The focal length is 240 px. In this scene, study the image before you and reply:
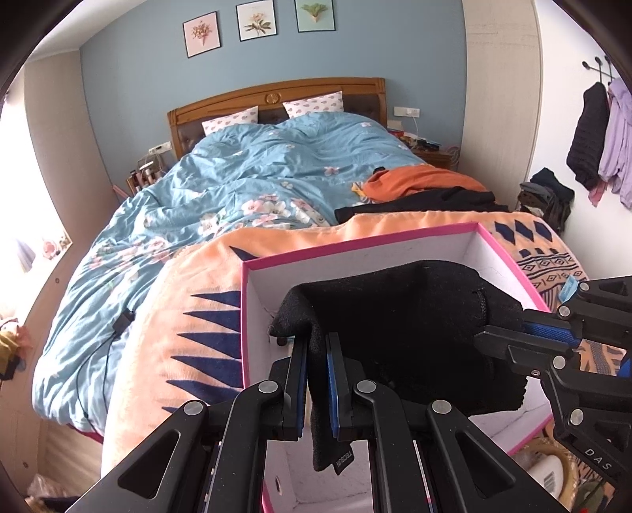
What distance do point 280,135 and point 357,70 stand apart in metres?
0.967

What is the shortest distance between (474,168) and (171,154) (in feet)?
9.087

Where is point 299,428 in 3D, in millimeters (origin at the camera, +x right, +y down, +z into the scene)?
(-6, 47, 66)

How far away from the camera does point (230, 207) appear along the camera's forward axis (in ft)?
2.445

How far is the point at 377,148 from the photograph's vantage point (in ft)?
3.423

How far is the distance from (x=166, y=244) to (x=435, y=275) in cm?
85.3

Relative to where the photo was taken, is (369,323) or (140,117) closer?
(369,323)

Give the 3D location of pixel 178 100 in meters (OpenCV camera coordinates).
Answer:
(-1.155, -1.479, 1.362)

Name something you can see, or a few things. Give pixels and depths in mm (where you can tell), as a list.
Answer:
- wicker basket (553,470)
- blue quilt (245,186): 793 mm
- pink-edged white box (510,261): 215 mm
- orange patterned blanket (198,328): 315 mm
- black knitted cloth (399,328): 137 mm

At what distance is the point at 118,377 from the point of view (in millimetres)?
259

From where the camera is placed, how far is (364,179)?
88.5cm

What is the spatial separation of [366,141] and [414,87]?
1.071m

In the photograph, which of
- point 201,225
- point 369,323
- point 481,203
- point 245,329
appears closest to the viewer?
point 369,323

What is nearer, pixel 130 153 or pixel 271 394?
pixel 271 394

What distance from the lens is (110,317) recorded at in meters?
0.497

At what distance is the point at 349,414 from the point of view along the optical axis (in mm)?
68

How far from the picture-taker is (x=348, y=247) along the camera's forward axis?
0.254m

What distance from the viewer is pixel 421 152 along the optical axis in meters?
1.585
